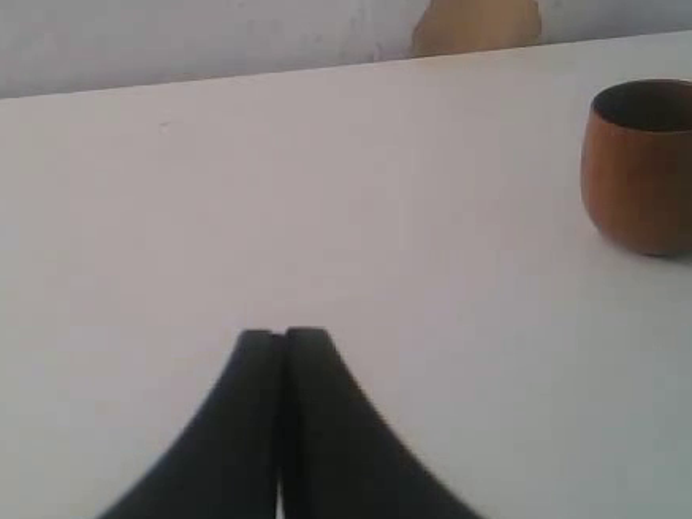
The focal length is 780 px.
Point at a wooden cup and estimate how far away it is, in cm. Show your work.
Pixel: (657, 168)
Edge pixels: (659, 79), (659, 257)
Span in pixels = 257 - 79 = 178 px
Actual span: about 9.5 cm
Depth = focal length * actual span / span in pixels = 780 * 9.5 / 178 = 41.6 cm
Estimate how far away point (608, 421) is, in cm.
32.6
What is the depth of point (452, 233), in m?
0.46
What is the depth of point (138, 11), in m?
0.73
